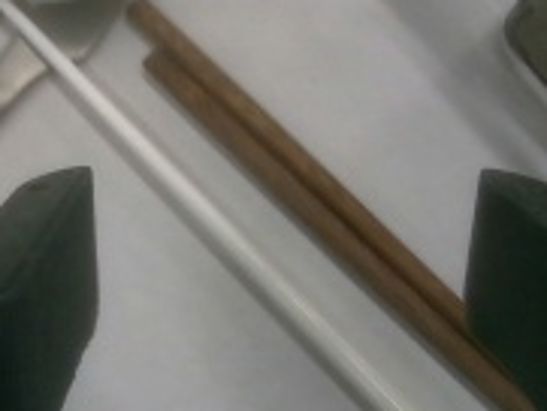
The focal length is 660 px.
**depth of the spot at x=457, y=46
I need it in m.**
0.195m

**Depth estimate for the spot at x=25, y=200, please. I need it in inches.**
3.4in

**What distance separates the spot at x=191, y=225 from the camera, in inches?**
6.8in

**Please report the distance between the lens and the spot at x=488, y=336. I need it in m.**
0.099m

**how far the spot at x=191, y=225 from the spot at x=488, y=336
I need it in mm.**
92mm

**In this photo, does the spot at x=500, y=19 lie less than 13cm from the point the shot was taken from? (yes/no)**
no

